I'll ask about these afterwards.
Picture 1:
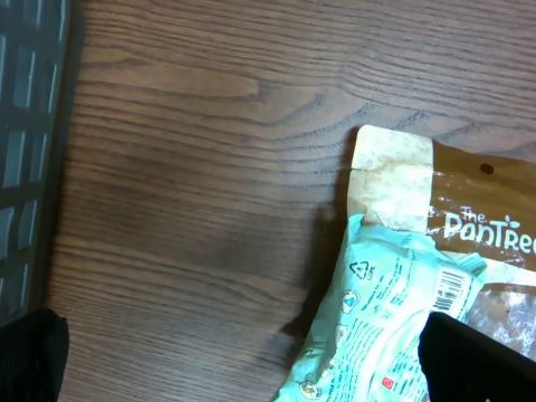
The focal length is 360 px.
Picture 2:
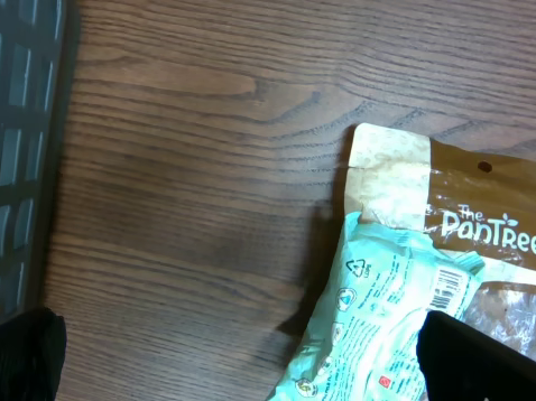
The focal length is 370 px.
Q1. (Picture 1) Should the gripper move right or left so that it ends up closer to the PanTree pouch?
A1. Right

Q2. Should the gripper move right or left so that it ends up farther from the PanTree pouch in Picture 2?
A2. Left

